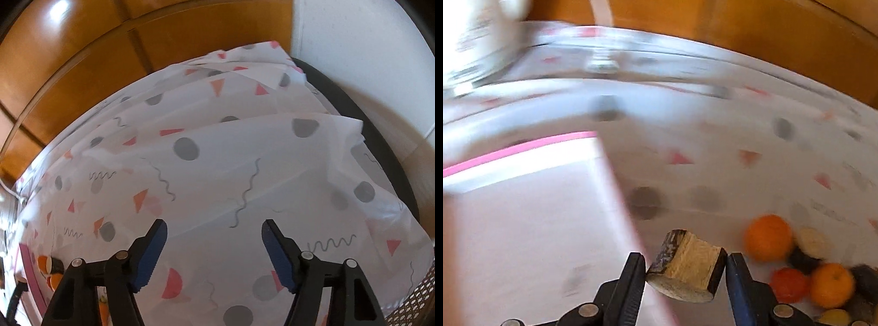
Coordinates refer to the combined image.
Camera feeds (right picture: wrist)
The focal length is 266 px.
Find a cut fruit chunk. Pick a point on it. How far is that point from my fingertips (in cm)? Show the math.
Where the fingertips would meet: at (683, 259), depth: about 13.1 cm
Cut fruit chunk: at (686, 271), depth: about 10.6 cm
Ahead = object depth - fingertip depth = 10.6 - 13.1 = -2.5 cm
Right of the fingertips: about 0.2 cm
Down from the fingertips: about -0.1 cm
Straight-line distance = sqrt(ahead^2 + right^2 + down^2) = sqrt((-2.5)^2 + 0.2^2 + (-0.1)^2) = 2.5 cm
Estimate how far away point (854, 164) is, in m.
0.330
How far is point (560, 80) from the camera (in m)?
0.247
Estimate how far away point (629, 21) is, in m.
0.345
